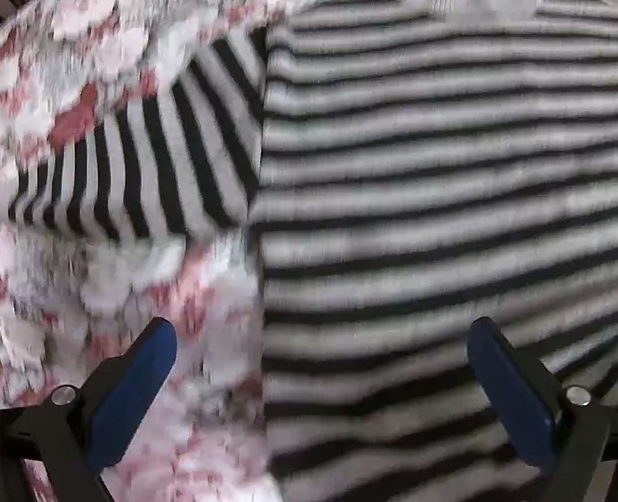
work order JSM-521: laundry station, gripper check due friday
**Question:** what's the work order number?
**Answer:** the work order number is JSM-521.

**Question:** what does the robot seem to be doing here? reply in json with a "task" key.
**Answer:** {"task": "handling or folding a piece of clothing laid out flat"}

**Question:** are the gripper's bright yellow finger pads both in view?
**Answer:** both pads are in view, but they're dark blue rather than yellow.

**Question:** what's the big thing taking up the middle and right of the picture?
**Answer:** it's a striped garment that looks like a long-sleeved shirt.

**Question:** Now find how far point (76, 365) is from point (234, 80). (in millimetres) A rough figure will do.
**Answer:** 243mm

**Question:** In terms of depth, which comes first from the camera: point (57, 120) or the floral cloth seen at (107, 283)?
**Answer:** the floral cloth seen at (107, 283)

